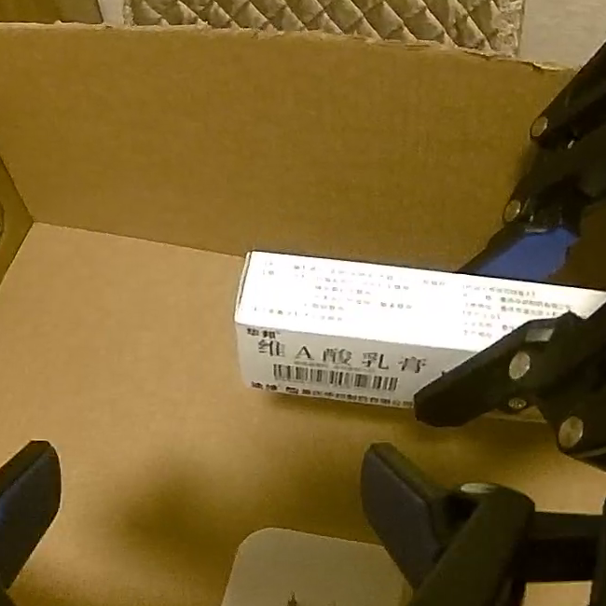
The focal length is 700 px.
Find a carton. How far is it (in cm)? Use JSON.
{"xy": [351, 345], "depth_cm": 18.6}
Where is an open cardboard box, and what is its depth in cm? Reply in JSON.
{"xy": [136, 130], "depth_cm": 27.9}
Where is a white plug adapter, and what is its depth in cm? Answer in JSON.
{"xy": [304, 592], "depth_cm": 20.4}
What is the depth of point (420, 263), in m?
0.288
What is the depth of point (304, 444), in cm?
27.1
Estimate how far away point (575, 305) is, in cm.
17.9
